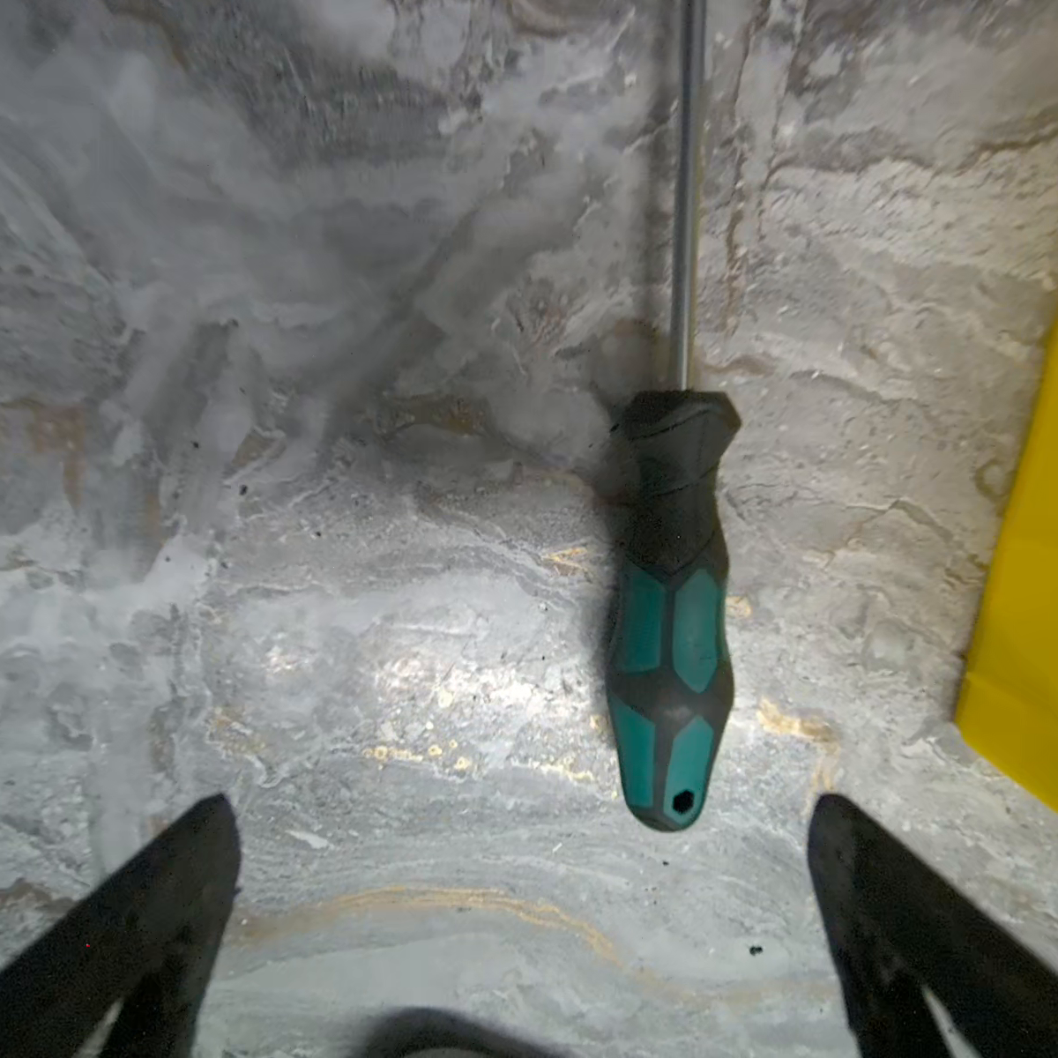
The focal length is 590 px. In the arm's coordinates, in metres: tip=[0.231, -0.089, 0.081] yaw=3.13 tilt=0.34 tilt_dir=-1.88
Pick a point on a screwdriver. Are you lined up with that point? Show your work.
Screwdriver: pixel (667, 681)
Going straight down, the gripper lands at: (498, 659)
Gap right in the image: about 0.038 m
Gap up in the image: about 0.005 m, ignoring height (the point only appears below the landing spot because of the viewpoint)
Image right, in the arm's axes = (cos(yaw), sin(yaw)) = (cos(3.13), sin(3.13)) = (-1.000, 0.012)
Image up, in the arm's axes = (-sin(yaw), cos(yaw)) = (-0.012, -1.000)
Move = gap right * image right + gap up * image up = 0.038 * (-1.000, 0.012) + 0.005 * (-0.012, -1.000) = (-0.038, -0.005) m
New position = tip + move = (0.231, -0.089) + (-0.038, -0.005) = (0.193, -0.094) m
Distance to move = sqrt((-0.038)^2 + (-0.005)^2) = 0.038 m
Lined up (within 0.02 m)? 0.038 >= 0.02, so no
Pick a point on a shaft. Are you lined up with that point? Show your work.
Shaft: pixel (685, 240)
Going straight down, the gripper lands at: (498, 659)
Gap right in the image: about 0.048 m
Gap up in the image: about 0.105 m
Image right, in the arm's axes = (cos(yaw), sin(yaw)) = (cos(3.13), sin(3.13)) = (-1.000, 0.012)
Image up, in the arm's axes = (-sin(yaw), cos(yaw)) = (-0.012, -1.000)
Move = gap right * image right + gap up * image up = 0.048 * (-1.000, 0.012) + 0.105 * (-0.012, -1.000) = (-0.049, -0.104) m
New position = tip + move = (0.231, -0.089) + (-0.049, -0.104) = (0.182, -0.193) m
Distance to move = sqrt((-0.049)^2 + (-0.104)^2) = 0.115 m
Lined up (within 0.02 m)? 0.115 >= 0.02, so no
